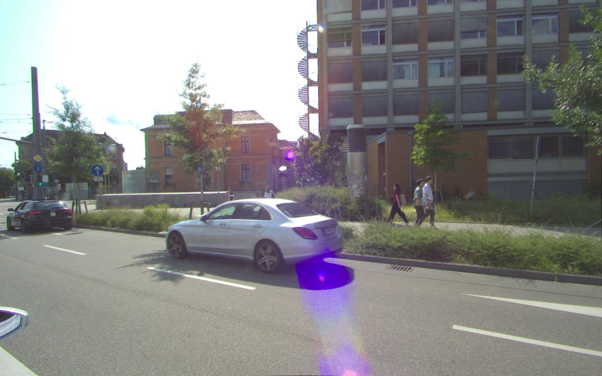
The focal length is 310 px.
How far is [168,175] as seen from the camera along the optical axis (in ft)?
173

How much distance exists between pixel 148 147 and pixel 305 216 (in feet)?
161

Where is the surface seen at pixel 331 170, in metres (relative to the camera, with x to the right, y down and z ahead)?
(3.18, -2.32, 32.19)

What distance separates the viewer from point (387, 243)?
23.9ft

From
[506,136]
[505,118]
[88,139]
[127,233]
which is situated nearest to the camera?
[127,233]

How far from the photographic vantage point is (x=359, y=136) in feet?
47.3

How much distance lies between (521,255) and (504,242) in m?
0.36

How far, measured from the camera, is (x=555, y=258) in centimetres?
576

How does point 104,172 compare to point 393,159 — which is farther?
point 393,159

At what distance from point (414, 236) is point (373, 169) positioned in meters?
18.4

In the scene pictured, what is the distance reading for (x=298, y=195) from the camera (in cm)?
1712

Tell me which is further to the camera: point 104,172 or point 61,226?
point 104,172

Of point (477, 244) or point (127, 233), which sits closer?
point (477, 244)

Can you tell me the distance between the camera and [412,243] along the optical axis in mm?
7164

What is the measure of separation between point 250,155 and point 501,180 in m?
33.7

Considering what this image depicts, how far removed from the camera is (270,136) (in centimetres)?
4603

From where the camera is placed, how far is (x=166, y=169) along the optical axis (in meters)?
48.2

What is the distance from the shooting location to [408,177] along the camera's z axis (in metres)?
20.7

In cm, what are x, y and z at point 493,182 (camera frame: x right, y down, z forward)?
(1247, -68, 2003)

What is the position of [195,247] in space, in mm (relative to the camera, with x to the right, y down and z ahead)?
(-2454, 1209, 7163)

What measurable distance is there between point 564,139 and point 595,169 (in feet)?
7.95

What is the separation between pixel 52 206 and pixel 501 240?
1654 centimetres

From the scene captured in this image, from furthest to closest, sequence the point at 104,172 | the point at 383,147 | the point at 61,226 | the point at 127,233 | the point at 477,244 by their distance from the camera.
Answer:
the point at 383,147 > the point at 104,172 > the point at 61,226 > the point at 127,233 > the point at 477,244
